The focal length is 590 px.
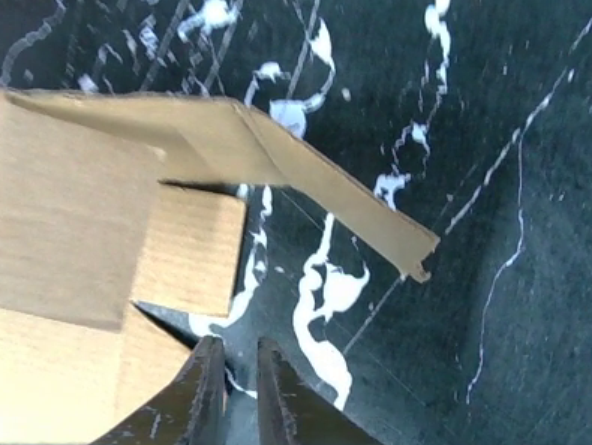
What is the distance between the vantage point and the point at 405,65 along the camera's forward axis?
8.16 inches

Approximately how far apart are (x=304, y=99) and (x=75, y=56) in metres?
0.092

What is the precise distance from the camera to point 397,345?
0.209 metres

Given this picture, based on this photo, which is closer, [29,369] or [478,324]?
[478,324]

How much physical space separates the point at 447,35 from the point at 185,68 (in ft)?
0.302

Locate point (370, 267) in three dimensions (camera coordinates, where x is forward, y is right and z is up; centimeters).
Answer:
(21.0, 2.6, -1.6)

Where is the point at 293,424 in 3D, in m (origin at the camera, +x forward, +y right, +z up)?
(0.087, 0.000, -0.031)

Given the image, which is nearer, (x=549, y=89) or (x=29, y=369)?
(x=549, y=89)

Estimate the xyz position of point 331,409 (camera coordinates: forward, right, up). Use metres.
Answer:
(0.095, 0.006, -0.031)

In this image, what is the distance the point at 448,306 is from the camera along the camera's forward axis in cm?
20.6

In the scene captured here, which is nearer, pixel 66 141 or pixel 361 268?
pixel 66 141

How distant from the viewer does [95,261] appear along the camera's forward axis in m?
0.133

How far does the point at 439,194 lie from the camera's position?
0.675 feet

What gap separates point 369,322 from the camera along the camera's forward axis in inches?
8.28

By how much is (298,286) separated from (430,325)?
0.158 feet

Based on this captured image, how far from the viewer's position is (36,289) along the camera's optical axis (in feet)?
0.419

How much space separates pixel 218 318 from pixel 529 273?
0.362ft

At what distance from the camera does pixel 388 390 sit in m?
0.209

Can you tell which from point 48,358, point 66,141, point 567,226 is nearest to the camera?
point 66,141

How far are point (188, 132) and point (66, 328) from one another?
0.127m

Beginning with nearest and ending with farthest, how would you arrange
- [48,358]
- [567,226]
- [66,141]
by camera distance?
1. [66,141]
2. [567,226]
3. [48,358]

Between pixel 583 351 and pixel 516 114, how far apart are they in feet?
0.267

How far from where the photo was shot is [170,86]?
0.221 metres
